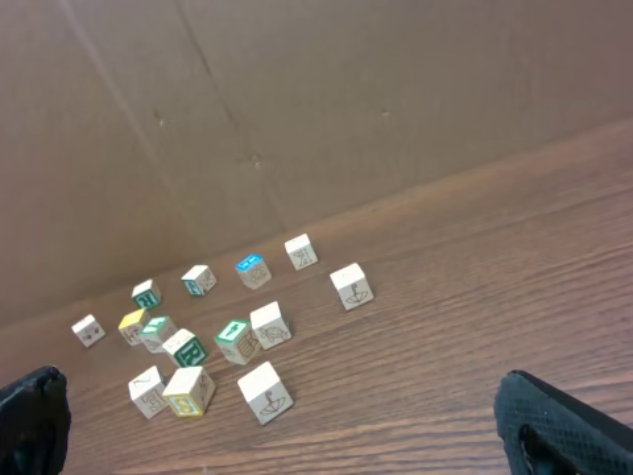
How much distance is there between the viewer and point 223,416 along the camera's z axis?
36.4 centimetres

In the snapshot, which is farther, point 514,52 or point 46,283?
point 46,283

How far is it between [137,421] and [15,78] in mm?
511

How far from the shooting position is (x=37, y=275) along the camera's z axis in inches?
29.65

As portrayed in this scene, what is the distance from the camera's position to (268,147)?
1.955ft

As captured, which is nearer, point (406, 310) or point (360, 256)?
point (406, 310)

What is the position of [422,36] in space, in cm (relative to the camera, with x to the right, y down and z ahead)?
(12.6, -24.0, 51.3)

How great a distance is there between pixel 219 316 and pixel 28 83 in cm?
43.4

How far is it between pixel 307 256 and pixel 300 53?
25.4 cm

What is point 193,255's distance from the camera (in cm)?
69.4

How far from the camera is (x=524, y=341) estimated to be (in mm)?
313

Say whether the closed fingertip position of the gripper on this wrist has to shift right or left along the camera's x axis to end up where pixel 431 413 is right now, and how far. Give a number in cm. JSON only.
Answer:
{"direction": "right", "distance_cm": 8.3}

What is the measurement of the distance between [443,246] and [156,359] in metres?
0.344

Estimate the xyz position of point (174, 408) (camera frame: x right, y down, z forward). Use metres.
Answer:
(-0.128, 0.154, 0.378)

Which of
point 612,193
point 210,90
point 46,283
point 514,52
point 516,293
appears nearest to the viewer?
point 516,293

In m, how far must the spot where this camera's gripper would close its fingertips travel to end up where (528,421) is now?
0.048

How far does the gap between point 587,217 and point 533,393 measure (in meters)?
0.383

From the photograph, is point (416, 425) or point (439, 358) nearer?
point (416, 425)

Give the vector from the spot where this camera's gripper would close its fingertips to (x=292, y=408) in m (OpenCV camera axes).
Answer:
(-0.014, 0.103, 0.248)

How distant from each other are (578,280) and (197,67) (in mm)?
489

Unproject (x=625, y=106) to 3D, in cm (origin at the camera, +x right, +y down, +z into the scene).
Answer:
(37.2, -15.8, 53.1)

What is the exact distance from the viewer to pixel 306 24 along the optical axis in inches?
20.38

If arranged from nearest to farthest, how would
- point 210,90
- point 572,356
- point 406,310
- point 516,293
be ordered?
point 572,356 → point 516,293 → point 406,310 → point 210,90

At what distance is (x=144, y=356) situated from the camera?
0.498m

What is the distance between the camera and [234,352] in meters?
0.409

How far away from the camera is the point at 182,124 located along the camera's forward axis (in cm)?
59.0

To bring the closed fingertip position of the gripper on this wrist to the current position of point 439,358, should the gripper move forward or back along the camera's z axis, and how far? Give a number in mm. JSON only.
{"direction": "forward", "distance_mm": 234}
